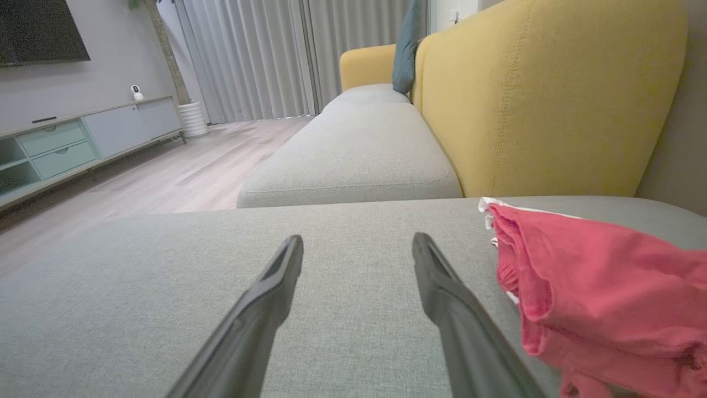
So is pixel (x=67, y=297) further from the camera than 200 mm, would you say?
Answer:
Yes
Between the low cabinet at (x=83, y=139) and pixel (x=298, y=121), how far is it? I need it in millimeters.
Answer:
2043 mm
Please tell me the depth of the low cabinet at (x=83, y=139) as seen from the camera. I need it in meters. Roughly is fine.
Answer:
1.88 m
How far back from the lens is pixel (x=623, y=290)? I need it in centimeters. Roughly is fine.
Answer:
15 cm
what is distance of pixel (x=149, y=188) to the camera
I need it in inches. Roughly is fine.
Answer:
70 in
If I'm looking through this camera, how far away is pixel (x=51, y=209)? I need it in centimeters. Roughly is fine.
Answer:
167 cm
